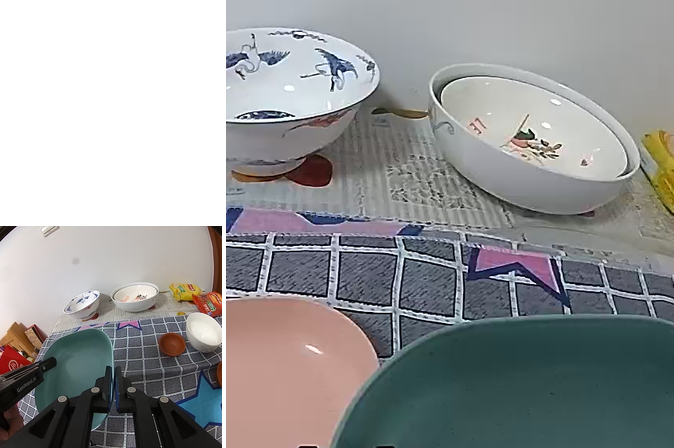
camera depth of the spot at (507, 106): 0.50 m
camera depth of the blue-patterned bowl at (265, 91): 0.43 m
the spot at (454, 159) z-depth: 0.40 m
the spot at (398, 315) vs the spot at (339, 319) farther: The spot at (398, 315)
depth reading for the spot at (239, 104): 0.41 m
